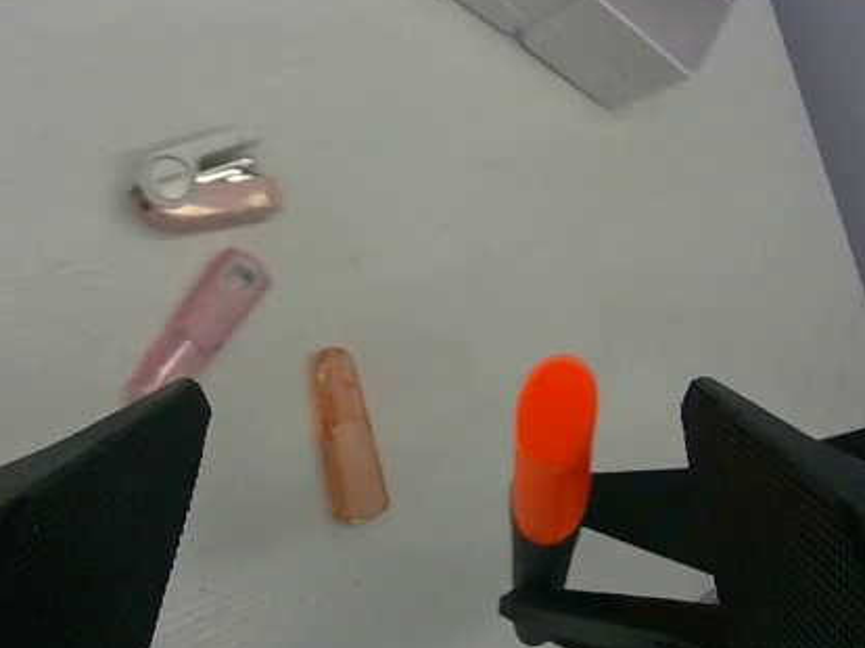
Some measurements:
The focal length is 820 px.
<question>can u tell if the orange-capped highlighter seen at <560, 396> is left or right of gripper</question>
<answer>right</answer>
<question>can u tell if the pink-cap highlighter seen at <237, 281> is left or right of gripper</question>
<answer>left</answer>
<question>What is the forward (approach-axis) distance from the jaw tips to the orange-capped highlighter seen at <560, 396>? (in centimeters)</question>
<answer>1.0 centimeters</answer>
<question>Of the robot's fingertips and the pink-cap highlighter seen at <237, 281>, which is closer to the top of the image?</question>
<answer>the pink-cap highlighter seen at <237, 281></answer>
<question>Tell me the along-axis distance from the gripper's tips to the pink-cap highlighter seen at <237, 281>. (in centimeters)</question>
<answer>17.6 centimeters</answer>
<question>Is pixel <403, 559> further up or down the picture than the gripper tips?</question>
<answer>down</answer>
